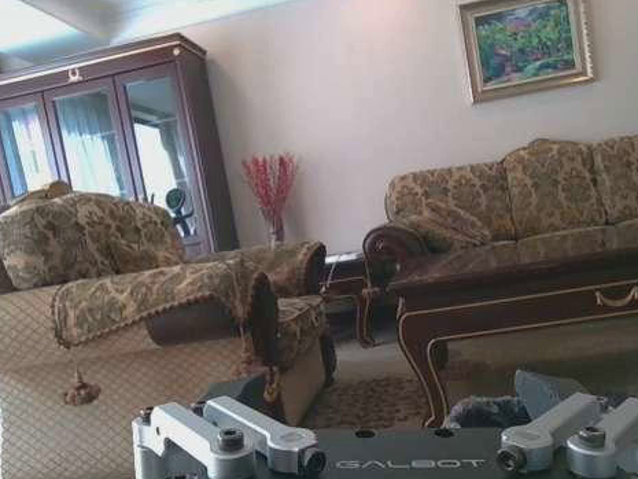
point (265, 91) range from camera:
387.7 centimeters
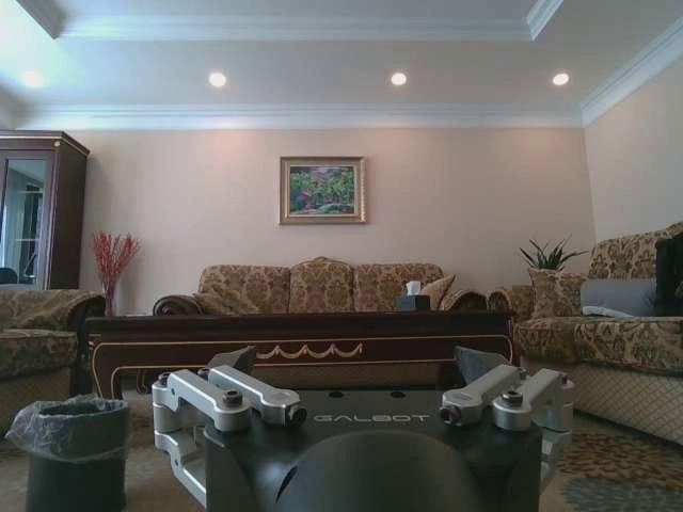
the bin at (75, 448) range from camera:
99.6 centimeters
